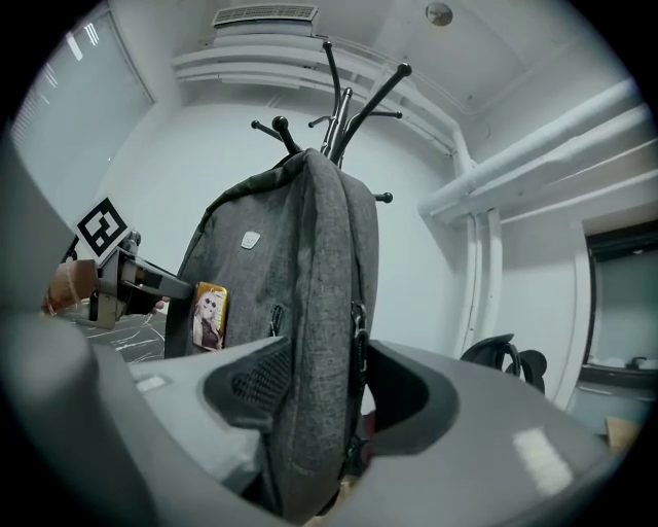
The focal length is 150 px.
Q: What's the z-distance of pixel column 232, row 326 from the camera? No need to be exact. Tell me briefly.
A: 14 centimetres from the camera.
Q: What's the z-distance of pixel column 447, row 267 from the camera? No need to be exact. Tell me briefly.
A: 124 centimetres from the camera.
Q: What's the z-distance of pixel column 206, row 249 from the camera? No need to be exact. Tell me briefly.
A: 20 centimetres from the camera.
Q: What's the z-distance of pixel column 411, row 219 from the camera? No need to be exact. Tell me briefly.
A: 119 centimetres from the camera.
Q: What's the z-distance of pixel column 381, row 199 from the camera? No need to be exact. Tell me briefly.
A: 28 centimetres from the camera.
